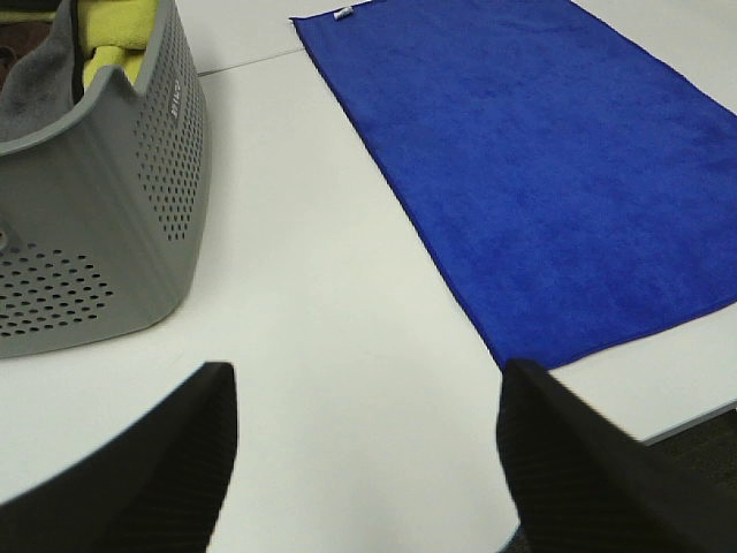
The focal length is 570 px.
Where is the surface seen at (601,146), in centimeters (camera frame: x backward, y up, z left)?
(-54.0, 9.9, -22.2)

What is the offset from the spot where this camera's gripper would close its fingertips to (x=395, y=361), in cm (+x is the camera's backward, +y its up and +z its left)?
(-29.1, -4.8, -2.1)

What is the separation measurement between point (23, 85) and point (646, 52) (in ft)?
2.006

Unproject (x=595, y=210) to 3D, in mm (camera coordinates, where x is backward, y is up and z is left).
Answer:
(-489, 35, -196)

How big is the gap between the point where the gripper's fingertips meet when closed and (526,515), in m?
0.037

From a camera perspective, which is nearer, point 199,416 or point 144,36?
point 199,416

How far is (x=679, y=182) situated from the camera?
50.2 centimetres

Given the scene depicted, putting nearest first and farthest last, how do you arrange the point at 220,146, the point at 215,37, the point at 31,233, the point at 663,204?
the point at 31,233 < the point at 663,204 < the point at 220,146 < the point at 215,37

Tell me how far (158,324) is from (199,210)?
11.1 centimetres

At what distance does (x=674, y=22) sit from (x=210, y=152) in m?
0.550

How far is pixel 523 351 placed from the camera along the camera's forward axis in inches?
16.01

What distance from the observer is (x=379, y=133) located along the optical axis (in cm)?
58.2

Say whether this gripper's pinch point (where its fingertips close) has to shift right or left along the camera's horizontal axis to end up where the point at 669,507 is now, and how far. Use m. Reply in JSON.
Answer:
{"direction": "right", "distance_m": 0.036}

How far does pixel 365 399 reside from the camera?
39.5 centimetres

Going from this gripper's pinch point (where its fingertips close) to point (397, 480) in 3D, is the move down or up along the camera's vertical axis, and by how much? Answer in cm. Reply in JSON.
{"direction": "down", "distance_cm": 11.2}

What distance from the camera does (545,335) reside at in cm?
41.3

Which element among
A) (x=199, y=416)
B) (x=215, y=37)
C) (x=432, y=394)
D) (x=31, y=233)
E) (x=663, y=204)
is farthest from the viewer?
(x=215, y=37)

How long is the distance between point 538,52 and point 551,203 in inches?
9.46

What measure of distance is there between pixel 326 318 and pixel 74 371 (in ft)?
0.627

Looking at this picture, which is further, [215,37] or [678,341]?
[215,37]

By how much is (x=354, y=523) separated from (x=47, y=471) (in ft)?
0.681

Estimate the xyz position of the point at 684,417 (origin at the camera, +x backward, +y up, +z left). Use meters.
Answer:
(-0.368, -0.107, -0.204)

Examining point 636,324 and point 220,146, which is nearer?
point 636,324

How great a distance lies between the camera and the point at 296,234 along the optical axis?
50.2cm

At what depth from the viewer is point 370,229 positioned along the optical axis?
49.8 cm

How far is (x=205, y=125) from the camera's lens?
0.573 metres

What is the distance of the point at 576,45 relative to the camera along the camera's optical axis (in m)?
0.652
